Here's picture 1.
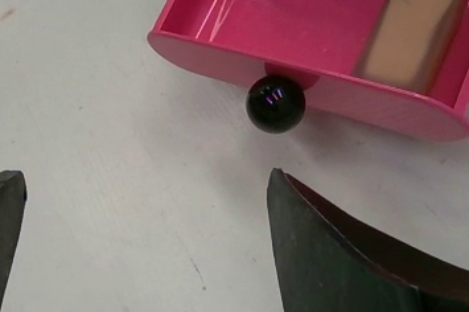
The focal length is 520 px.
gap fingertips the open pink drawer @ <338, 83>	13.0 cm
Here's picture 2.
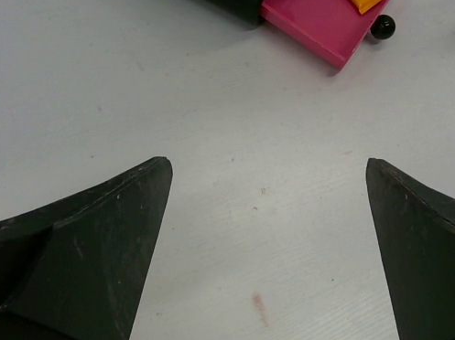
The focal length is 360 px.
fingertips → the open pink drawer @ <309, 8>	35.4 cm
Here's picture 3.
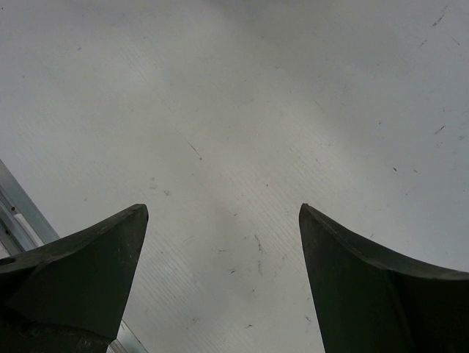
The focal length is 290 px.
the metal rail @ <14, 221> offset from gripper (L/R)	left: 21.1 cm
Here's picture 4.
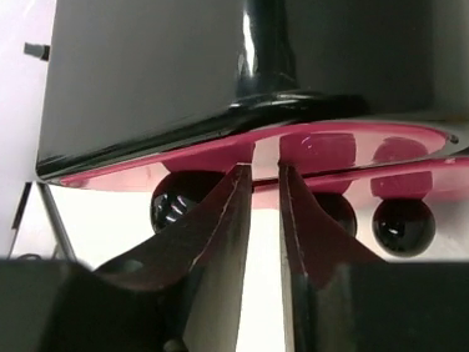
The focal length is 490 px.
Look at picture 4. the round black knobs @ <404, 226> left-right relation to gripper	right
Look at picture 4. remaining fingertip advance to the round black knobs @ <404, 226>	2.3 cm
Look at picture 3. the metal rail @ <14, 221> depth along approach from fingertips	6.3 cm
